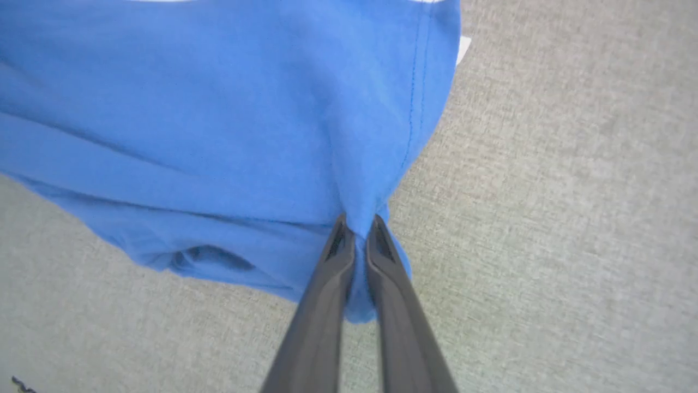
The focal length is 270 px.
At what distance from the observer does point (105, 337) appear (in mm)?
144

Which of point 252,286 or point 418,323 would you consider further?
point 252,286

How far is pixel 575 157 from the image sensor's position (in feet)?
0.39

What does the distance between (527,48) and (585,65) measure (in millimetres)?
28

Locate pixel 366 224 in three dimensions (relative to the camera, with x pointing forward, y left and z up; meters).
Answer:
(0.096, -0.006, -0.011)

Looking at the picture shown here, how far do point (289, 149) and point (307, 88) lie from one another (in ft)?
0.09

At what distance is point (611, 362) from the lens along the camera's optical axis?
11.1cm

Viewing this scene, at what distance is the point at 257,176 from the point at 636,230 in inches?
6.76

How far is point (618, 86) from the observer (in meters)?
0.12

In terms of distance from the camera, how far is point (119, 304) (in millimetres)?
141

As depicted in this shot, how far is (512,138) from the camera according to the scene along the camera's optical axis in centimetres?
12.1

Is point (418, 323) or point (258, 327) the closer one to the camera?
point (418, 323)

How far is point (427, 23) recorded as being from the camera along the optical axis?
12.0 centimetres

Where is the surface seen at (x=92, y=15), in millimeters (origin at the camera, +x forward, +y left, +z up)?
(133, 134, 94)

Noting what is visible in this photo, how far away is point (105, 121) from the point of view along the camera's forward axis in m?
0.13

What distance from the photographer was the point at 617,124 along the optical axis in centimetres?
11.8

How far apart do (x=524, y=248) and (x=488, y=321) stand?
0.118 ft

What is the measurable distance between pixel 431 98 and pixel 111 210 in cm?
16.4

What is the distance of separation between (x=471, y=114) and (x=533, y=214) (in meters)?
0.05

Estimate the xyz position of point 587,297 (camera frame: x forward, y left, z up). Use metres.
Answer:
(0.114, -0.103, -0.044)
